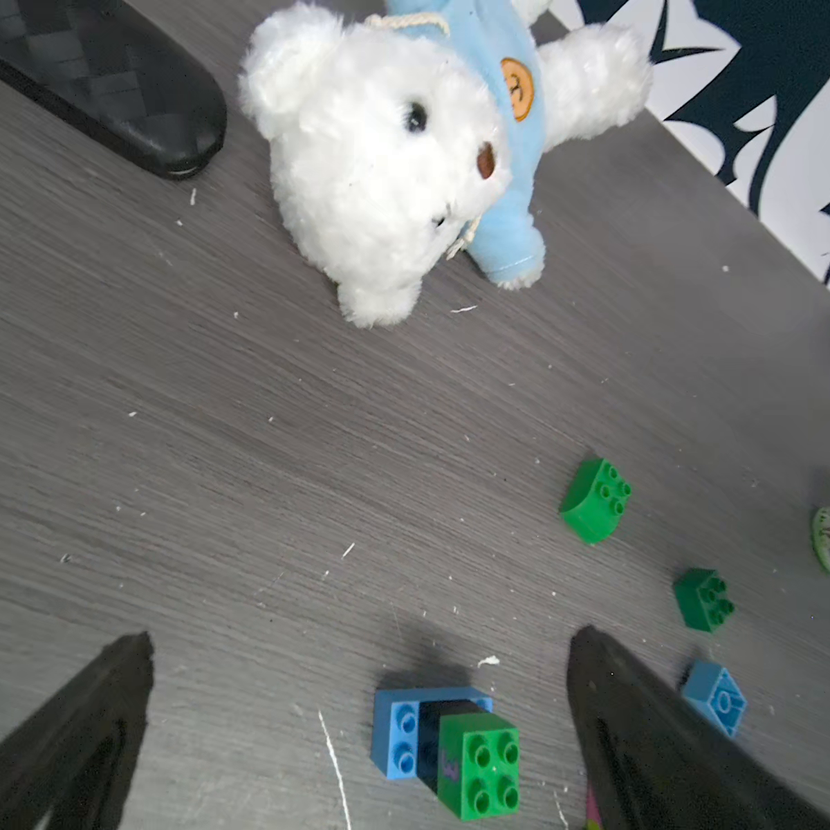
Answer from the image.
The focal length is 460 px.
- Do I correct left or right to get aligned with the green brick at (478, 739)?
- right
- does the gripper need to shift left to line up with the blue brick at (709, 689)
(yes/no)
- no
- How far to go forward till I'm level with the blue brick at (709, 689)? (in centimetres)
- approximately 14.2 centimetres
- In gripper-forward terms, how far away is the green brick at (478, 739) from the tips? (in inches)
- approximately 2.3 inches
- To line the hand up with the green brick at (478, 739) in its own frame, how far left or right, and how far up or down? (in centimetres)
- right: 5.5 centimetres, then down: 13.1 centimetres
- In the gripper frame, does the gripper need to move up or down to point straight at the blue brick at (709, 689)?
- down
